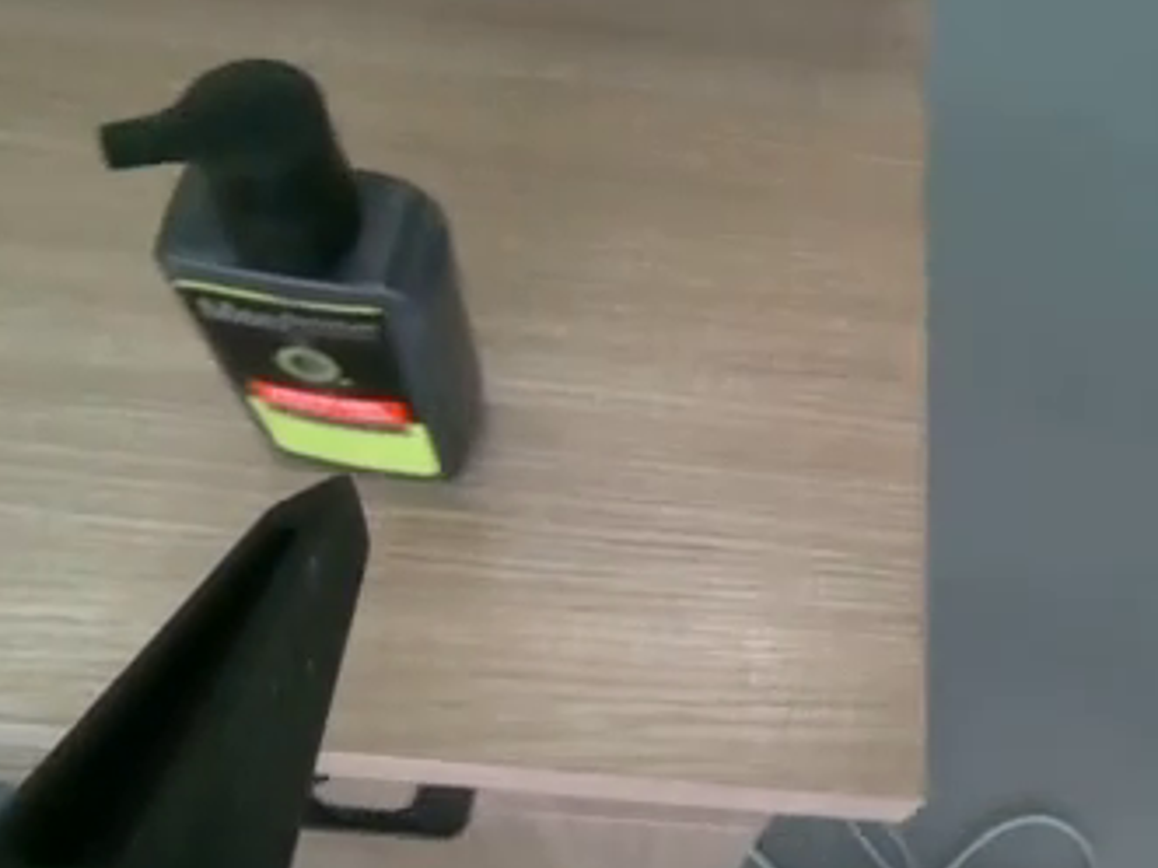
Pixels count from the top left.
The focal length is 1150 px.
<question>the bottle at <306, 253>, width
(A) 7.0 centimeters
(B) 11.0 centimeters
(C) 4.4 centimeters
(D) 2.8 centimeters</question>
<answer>A</answer>
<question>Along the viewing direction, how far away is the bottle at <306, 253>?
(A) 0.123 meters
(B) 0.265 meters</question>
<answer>B</answer>
